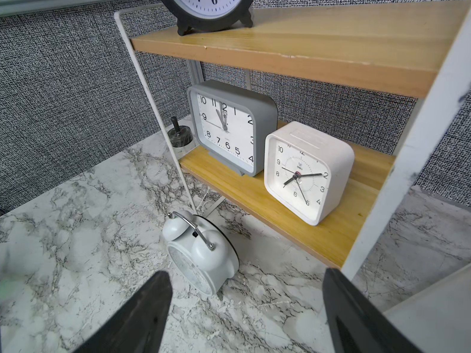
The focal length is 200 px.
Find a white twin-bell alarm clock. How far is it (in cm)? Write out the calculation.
Pixel: (203, 255)
Edges: (169, 213), (225, 281)
Apparent size = √((225 - 169)² + (281 - 213)²) = 88 px
Physical size ≈ 12.5 cm
Distance = focal length · physical size / apparent size = 200 · 12.5 / 88 = 28.4 cm
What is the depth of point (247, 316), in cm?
31.6
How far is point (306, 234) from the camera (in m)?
0.229
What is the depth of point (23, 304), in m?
0.366
